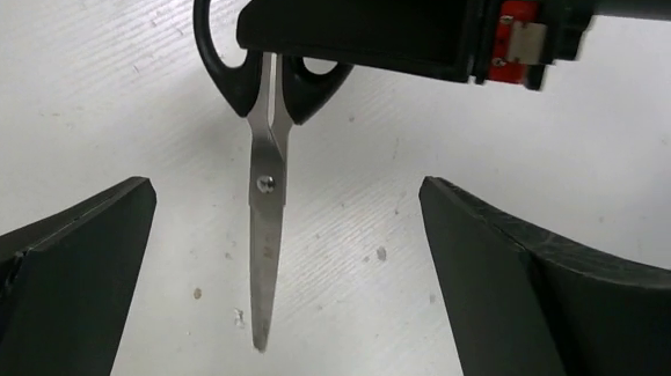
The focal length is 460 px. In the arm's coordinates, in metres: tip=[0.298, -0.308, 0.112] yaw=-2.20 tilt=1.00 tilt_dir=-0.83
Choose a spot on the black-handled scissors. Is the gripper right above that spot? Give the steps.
Black-handled scissors: pixel (304, 90)
Going straight down, the gripper lands at: (272, 185)
Error right in the picture: about 0.008 m
Error up in the picture: about 0.033 m
Picture right, in the arm's axes = (cos(yaw), sin(yaw)) = (cos(-2.20), sin(-2.20)) = (-0.589, -0.808)
Picture up, in the arm's axes = (-sin(yaw), cos(yaw)) = (0.808, -0.589)
Move = error right * picture right + error up * picture up = 0.008 * (-0.589, -0.808) + 0.033 * (0.808, -0.589) = (0.022, -0.026) m
New position = tip + move = (0.298, -0.308) + (0.022, -0.026) = (0.320, -0.334) m
Length of the move = sqrt(0.022^2 + (-0.026)^2) = 0.034 m
Lined up (within 0.02 m)? 0.034 >= 0.02, so no
